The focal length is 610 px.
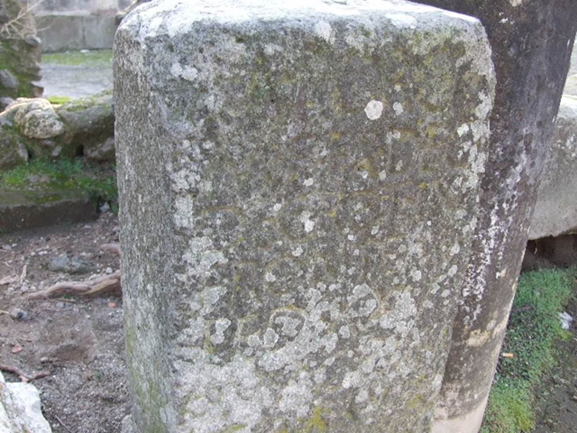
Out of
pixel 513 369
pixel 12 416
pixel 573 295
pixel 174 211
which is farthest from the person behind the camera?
pixel 573 295

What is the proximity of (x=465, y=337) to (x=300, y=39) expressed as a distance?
1.35 metres

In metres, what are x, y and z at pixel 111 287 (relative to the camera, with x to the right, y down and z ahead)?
(-0.94, 0.38, 3.23)

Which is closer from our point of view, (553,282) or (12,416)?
(12,416)

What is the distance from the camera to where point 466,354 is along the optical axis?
2148mm

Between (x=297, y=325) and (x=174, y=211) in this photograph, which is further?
(x=297, y=325)

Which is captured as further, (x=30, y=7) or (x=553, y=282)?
(x=30, y=7)

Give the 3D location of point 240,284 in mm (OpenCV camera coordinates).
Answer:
(-104, 149, 1330)

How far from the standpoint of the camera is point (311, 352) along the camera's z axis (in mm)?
1488

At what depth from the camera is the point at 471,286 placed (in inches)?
80.6

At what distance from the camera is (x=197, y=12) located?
116cm

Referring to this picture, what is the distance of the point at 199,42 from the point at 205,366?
2.33ft

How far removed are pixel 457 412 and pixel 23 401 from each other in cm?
159

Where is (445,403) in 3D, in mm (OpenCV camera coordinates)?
(580, 690, 2234)

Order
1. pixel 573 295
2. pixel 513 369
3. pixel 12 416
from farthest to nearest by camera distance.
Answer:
pixel 573 295
pixel 513 369
pixel 12 416

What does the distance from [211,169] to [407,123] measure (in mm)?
458

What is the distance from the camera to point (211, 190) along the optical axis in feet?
4.00

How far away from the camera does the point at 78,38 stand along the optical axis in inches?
436

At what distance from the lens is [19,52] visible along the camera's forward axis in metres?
4.98

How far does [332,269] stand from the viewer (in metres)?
1.42

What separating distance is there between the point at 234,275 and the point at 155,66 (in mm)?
463

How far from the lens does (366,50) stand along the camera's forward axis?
1243 millimetres

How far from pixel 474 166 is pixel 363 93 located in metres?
0.38
